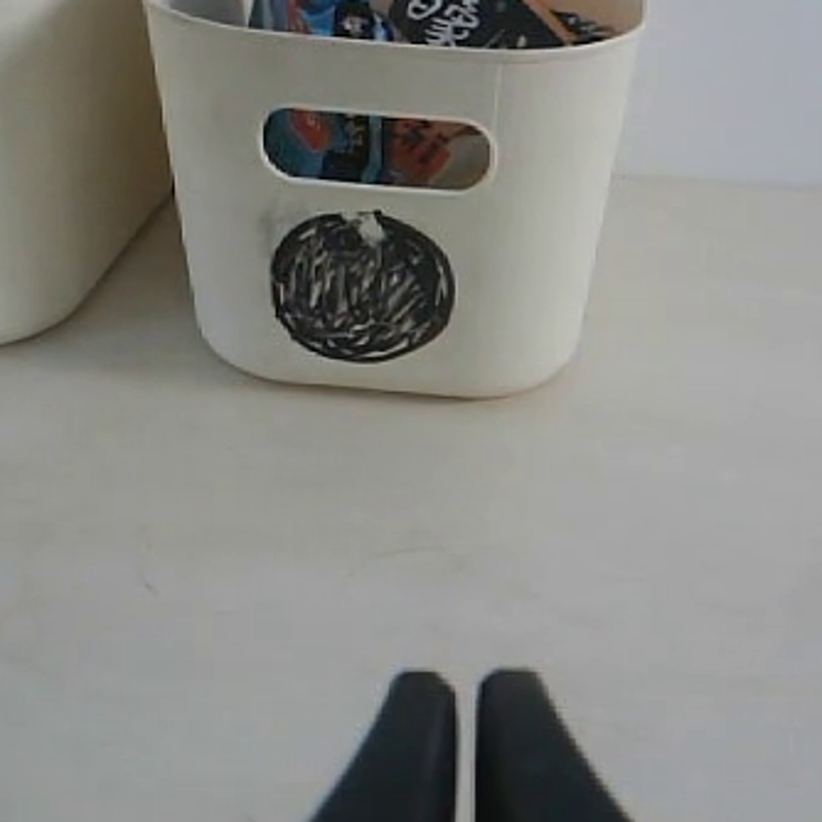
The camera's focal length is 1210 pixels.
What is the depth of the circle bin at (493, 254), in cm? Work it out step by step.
Real span ~ 15.6 cm
Edges: (171, 145), (616, 145)
Span in the image = 616 - 171 = 445 px
Depth = focal length * real span / span in the image = 1210 * 15.6 / 445 = 42.4 cm
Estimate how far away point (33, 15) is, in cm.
42.2
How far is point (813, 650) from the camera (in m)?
0.377
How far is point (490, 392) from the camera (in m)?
0.471
